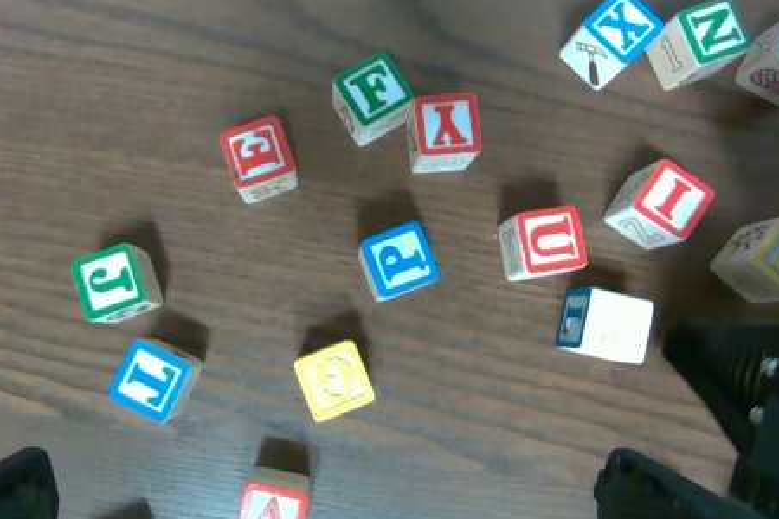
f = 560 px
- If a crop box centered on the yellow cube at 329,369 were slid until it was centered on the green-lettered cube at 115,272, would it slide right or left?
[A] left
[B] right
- [A]
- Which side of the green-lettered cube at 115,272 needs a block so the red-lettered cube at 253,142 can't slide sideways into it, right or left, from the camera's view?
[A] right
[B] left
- [A]
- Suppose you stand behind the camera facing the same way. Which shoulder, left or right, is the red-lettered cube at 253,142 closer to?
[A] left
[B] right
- [A]
